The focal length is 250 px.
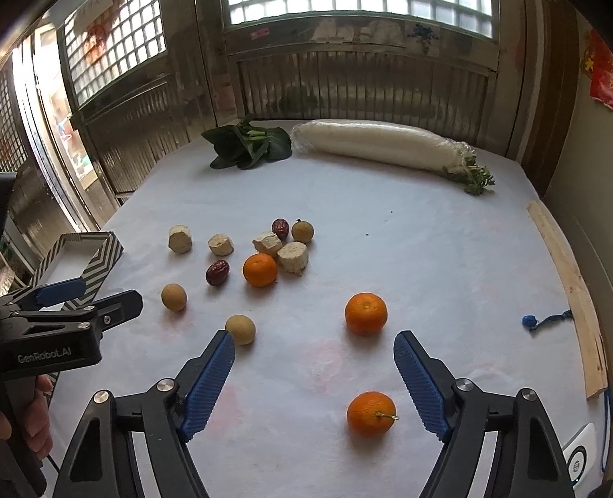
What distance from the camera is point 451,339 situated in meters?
0.17

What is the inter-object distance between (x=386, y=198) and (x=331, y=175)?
3.77 inches

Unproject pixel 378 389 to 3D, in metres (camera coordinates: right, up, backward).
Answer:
(0.053, -0.103, -0.155)

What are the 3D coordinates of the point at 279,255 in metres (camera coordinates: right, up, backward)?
(-0.025, -0.006, -0.234)

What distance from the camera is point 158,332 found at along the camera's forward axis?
201 mm

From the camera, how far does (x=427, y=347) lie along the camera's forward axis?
0.566 feet

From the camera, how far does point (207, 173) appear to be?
42.3cm

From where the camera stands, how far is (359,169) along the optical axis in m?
0.37

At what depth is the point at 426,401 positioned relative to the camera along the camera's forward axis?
0.07 metres

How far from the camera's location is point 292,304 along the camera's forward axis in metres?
0.21

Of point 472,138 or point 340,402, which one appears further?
point 472,138

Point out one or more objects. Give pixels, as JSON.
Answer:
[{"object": "blue cord", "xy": [529, 321]}, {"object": "wooden strip", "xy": [569, 294]}]

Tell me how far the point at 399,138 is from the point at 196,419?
0.40 m

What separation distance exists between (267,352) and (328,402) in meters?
0.06

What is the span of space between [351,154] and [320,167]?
61 millimetres

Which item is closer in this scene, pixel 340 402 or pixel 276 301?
pixel 340 402

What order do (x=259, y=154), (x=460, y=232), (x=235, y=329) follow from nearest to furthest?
(x=235, y=329) < (x=460, y=232) < (x=259, y=154)

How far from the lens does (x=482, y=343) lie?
0.17 metres
